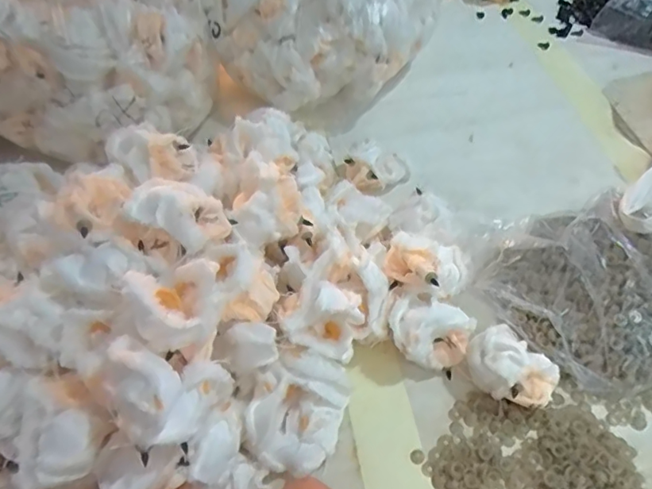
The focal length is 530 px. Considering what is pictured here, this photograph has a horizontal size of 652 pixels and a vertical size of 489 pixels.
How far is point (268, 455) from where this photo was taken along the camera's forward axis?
331 millimetres

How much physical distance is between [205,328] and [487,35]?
56.7 centimetres

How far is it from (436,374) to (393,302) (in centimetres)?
6.3

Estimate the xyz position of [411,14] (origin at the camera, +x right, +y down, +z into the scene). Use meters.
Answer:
(0.088, -0.235, 0.543)

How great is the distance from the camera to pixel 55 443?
0.952 ft

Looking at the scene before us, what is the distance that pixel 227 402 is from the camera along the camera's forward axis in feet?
1.072

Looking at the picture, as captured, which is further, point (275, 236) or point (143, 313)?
point (275, 236)

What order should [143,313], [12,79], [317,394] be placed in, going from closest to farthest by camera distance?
[143,313] < [317,394] < [12,79]

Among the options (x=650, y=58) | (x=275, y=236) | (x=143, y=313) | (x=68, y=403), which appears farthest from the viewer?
(x=650, y=58)

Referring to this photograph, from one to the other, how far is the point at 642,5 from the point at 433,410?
1.801 feet

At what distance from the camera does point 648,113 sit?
1.878 feet

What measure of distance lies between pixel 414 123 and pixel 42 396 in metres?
0.435

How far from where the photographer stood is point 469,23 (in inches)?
27.11

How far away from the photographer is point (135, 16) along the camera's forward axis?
1.513 feet

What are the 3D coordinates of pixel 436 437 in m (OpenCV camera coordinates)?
(0.074, 0.130, 0.357)

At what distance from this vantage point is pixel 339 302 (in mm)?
338

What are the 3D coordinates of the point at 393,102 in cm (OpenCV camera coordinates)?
(7.5, -15.8, 59.3)

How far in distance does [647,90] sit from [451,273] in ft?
1.323

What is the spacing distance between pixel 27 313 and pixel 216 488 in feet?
0.497

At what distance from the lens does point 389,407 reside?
0.371 meters

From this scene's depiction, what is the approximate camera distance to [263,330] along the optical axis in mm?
331

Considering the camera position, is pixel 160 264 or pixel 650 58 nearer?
pixel 160 264

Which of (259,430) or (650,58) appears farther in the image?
(650,58)
